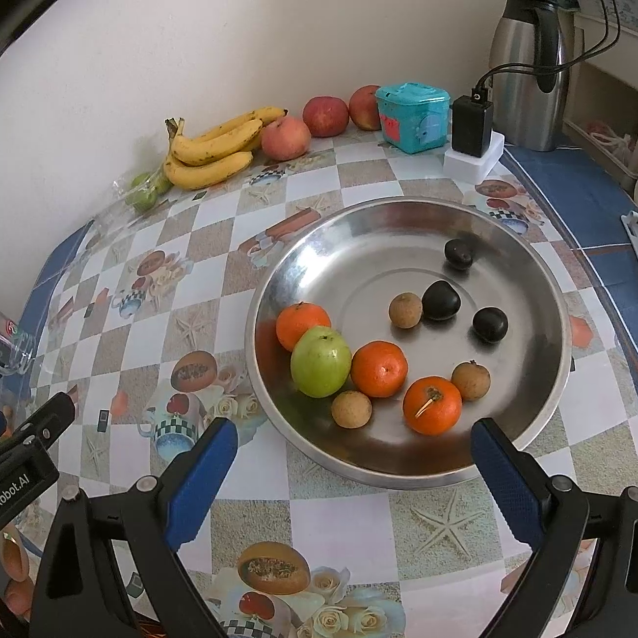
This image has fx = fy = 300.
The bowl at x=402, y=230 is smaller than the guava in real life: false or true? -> false
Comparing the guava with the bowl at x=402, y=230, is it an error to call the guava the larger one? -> yes
